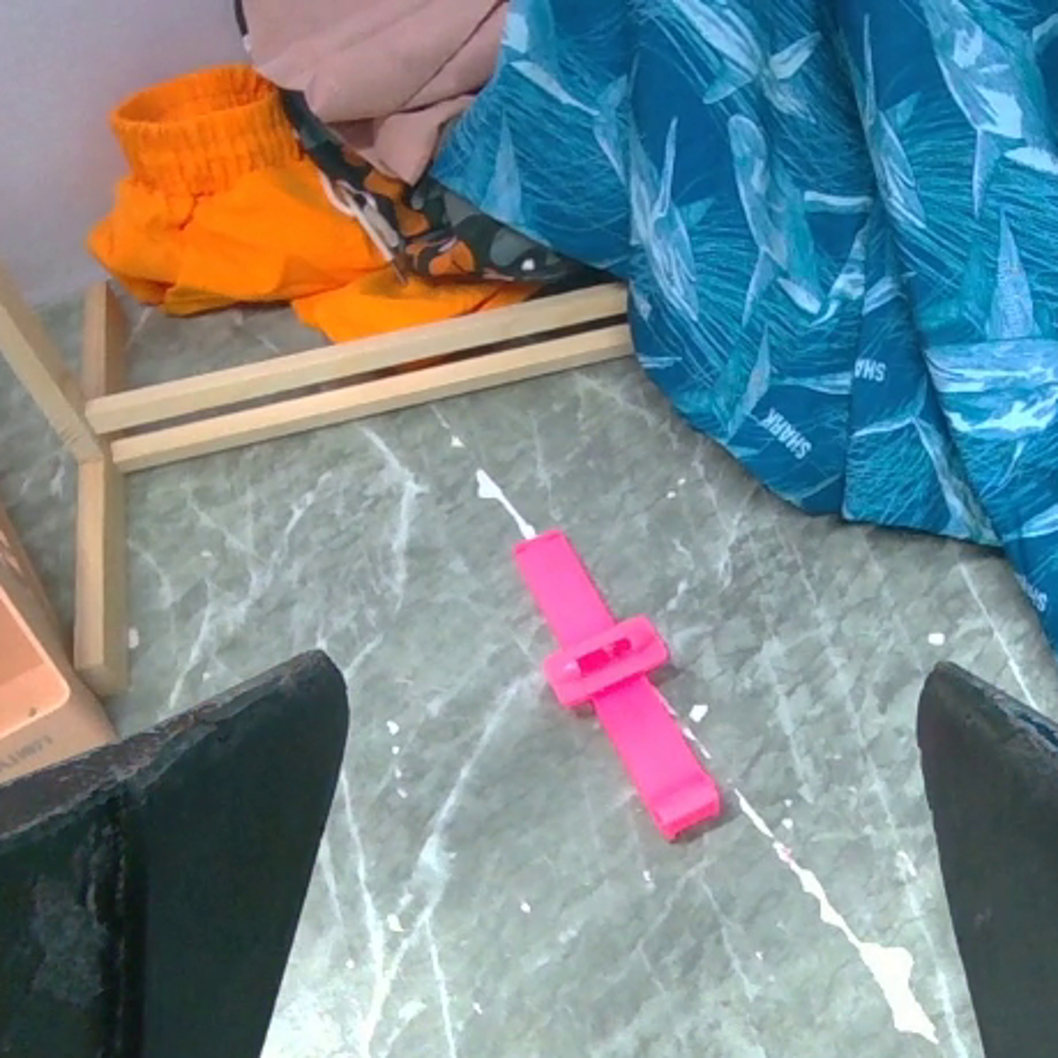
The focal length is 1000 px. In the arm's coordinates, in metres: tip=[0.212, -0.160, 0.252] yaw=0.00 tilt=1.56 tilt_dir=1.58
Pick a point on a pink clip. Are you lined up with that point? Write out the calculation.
Pink clip: at (609, 658)
Spot straight below the gripper: (644, 1055)
Offset right in the image ≈ -0.019 m
Offset up in the image ≈ 0.152 m
Image right, in the arm's axes = (cos(yaw), sin(yaw)) = (cos(0.00), sin(0.00)) = (1.000, 0.000)
Image up, in the arm's axes = (-sin(yaw), cos(yaw)) = (0.000, 1.000)
Move = offset right × image right + offset up × image up = -0.019 × (1.000, 0.000) + 0.152 × (0.000, 1.000) = (-0.019, 0.152) m
New position = tip + move = (0.212, -0.160) + (-0.019, 0.152) = (0.193, -0.008) m
Distance to move = √((-0.019)² + 0.152²) = 0.153 m
Lined up (within 0.02 m)? 0.153 ≥ 0.02, so no
